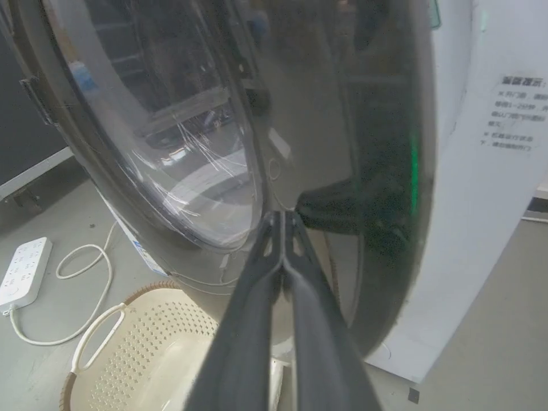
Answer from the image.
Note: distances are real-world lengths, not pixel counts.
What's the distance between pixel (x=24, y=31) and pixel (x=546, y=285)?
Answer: 0.96m
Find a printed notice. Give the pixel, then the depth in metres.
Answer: (x=517, y=114), 0.17m
